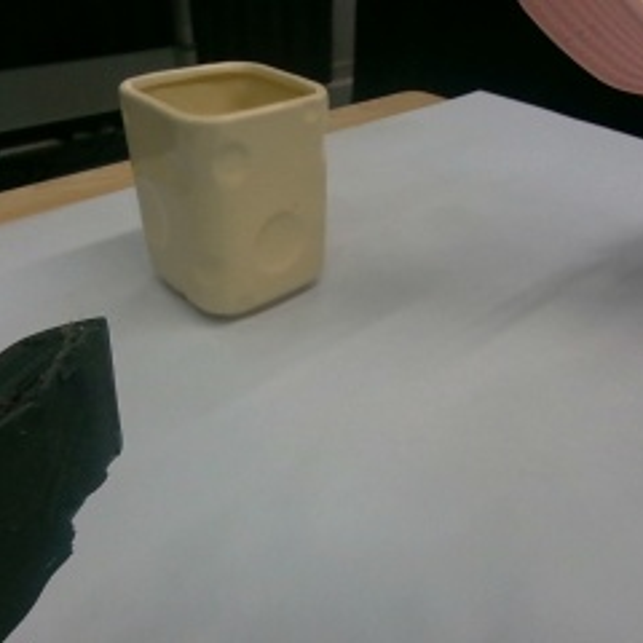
How much length does the cream cup have?
=> Approximately 13.7 centimeters.
How much jaw opening does the cream cup require?
=> Maybe 9.8 centimeters.
Along the viewing direction, how far away is the cream cup?
=> Close to 26.1 centimeters.
